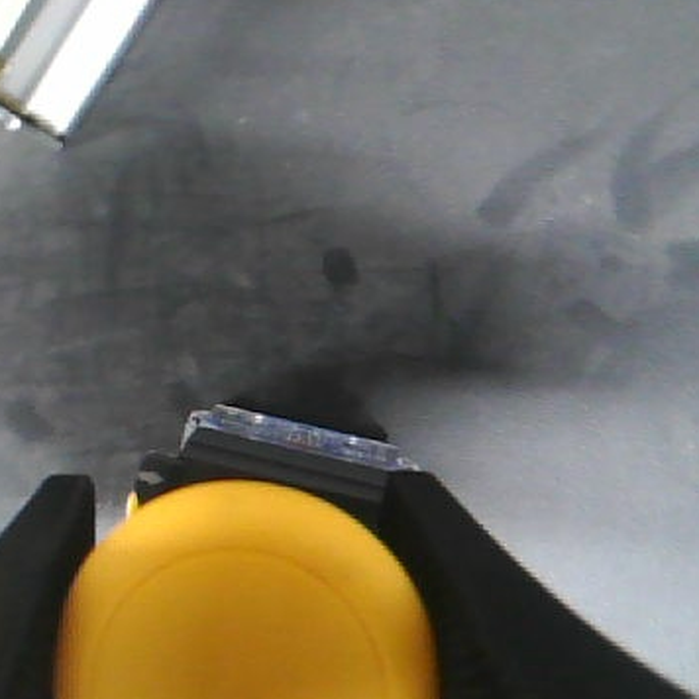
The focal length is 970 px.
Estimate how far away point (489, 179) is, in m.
0.17
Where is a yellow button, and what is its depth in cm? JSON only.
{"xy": [246, 664], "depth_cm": 9.1}
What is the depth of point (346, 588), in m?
0.09
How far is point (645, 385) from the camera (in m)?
0.17
